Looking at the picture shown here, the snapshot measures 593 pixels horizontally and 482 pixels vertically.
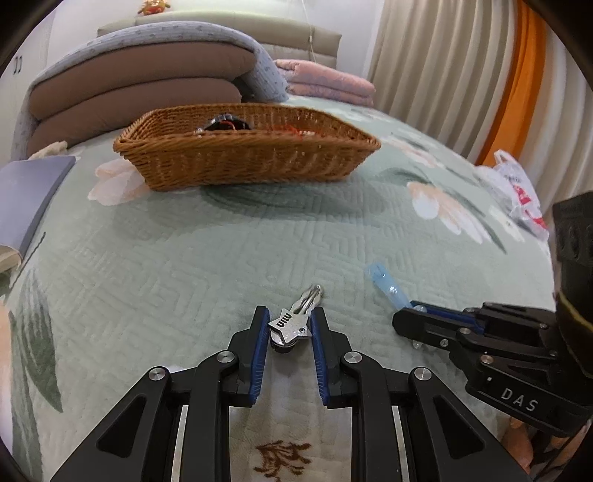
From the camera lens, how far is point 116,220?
0.541ft

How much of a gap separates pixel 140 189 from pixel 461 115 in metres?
1.935

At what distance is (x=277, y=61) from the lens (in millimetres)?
1079

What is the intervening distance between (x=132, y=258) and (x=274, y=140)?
0.494 feet

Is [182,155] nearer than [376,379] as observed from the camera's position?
No

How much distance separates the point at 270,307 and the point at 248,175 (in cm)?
14.3

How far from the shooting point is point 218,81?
45.4 cm

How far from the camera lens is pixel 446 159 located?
0.626m

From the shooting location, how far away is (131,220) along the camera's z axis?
16.8 cm

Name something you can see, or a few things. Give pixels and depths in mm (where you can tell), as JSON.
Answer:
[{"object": "plastic bag", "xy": [515, 189]}, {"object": "silver hair clip", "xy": [291, 324], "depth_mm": 118}, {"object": "wicker basket", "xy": [241, 163], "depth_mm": 201}]

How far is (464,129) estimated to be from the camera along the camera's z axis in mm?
1130

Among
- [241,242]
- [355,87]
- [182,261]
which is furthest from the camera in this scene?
[355,87]

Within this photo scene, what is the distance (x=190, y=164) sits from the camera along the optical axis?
18.2cm

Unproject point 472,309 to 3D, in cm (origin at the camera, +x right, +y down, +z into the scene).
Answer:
(12.3, 3.8, 11.7)

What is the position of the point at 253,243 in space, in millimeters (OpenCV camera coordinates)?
(-29, -8, 173)

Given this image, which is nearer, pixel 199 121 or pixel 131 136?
pixel 131 136

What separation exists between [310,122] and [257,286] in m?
0.310

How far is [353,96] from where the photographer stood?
1157 millimetres
